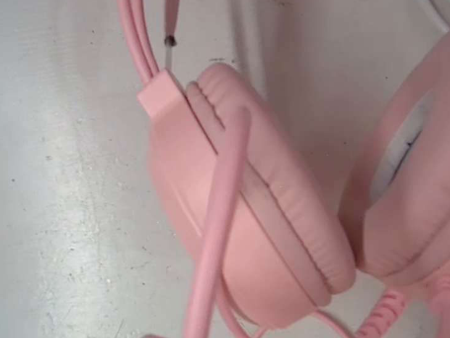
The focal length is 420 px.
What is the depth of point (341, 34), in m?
0.273
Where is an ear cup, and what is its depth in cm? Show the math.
Location: (308, 235)
Endpoints: (207, 68), (342, 291)
Apparent span = √((342 - 207)² + (291 - 68)²) = 261 px
True span ≈ 8.9 cm
Distance from the camera = focal length · true span / apparent span = 420 · 8.9 / 261 = 14.3 cm
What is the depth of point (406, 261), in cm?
14.3
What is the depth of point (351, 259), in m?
0.143
